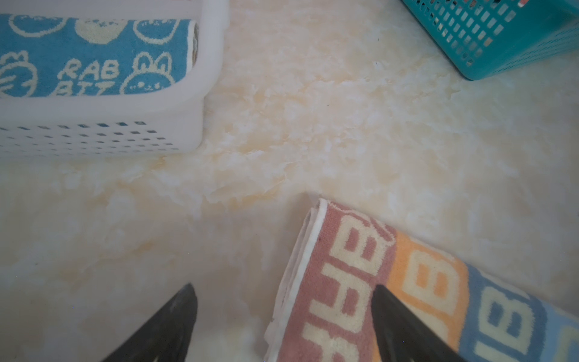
what move in the camera's directions, left/right, up/down and forward/back, gets the white basket at (155, 128) to where the teal basket at (493, 35) is?
right: 0.320 m, up: 0.118 m and forward: 0.089 m
In this image, would the white basket at (155, 128) be right or left of the lettered towel at (493, 322)?
left
Should the teal basket at (493, 35) go down or up in the frame in order to reach the lettered towel at (493, 322)?
down
